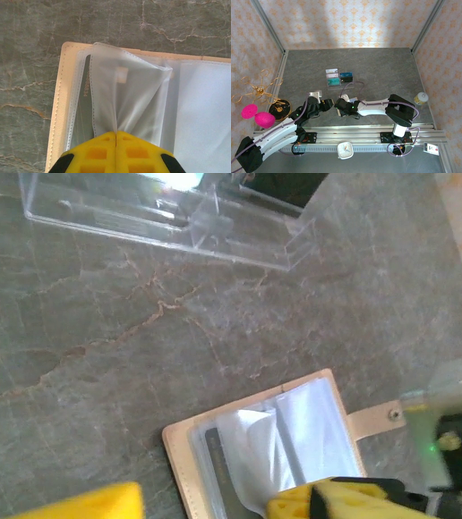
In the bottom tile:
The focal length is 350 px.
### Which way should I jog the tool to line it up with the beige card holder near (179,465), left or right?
left

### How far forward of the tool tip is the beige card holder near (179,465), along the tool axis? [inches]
2.8 in

